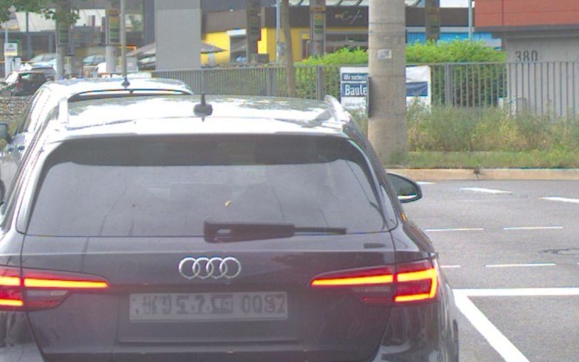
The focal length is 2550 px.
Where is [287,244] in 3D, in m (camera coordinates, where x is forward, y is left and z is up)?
(8.14, 0.01, -0.20)

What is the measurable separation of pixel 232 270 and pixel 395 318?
542 millimetres

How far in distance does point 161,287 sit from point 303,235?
478 millimetres

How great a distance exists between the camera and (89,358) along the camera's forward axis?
811 cm

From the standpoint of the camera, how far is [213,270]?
8.09 metres

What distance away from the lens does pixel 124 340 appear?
26.7 ft

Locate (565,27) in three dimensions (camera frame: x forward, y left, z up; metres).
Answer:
(60.04, -6.51, 3.58)

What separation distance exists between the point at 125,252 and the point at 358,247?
74 centimetres

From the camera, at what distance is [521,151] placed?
36646mm

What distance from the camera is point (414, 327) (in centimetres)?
816

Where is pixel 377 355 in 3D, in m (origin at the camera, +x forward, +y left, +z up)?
(8.12, -0.28, -0.55)

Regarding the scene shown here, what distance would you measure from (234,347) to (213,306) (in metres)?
0.15

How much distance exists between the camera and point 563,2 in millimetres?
59684

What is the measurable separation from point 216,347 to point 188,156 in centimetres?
73

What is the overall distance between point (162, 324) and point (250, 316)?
283 mm

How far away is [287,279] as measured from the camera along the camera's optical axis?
8.13m

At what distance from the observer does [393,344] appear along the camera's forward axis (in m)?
8.10

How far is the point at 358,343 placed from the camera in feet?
26.8
